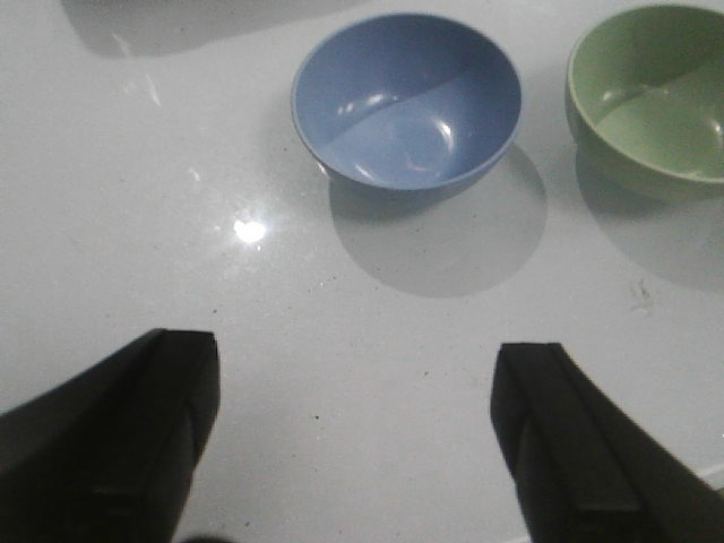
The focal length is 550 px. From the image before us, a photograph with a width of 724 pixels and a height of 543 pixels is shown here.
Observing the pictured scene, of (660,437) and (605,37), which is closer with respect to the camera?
(660,437)

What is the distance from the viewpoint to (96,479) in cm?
7.3

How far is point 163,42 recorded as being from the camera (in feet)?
1.407

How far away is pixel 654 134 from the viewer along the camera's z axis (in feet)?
1.157

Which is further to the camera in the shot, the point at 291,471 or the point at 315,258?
the point at 315,258

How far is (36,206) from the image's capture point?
0.364 meters

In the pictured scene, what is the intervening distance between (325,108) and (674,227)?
0.226m

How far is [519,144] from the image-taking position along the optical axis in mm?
370

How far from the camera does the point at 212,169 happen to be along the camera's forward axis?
37.2cm

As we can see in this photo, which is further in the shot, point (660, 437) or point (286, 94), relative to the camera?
point (286, 94)

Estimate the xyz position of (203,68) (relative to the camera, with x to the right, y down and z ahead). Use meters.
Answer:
(-0.119, -0.132, 0.414)

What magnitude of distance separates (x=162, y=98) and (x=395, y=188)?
0.210m

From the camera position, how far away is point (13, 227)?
357mm

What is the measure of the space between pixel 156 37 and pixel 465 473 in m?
0.378

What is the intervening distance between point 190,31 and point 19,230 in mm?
194

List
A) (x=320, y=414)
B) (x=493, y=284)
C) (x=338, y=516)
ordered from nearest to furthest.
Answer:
(x=338, y=516) → (x=320, y=414) → (x=493, y=284)

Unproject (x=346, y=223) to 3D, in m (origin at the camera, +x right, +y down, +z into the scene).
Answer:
(-0.010, -0.014, 0.347)

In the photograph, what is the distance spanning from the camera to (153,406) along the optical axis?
3.38 inches

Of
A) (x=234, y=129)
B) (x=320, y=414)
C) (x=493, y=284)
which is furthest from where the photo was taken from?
(x=234, y=129)

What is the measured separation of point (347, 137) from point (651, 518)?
0.331m

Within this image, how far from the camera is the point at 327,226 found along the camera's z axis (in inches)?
13.66

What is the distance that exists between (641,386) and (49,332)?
329 mm

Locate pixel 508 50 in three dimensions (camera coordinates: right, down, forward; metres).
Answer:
(0.107, -0.144, 0.410)
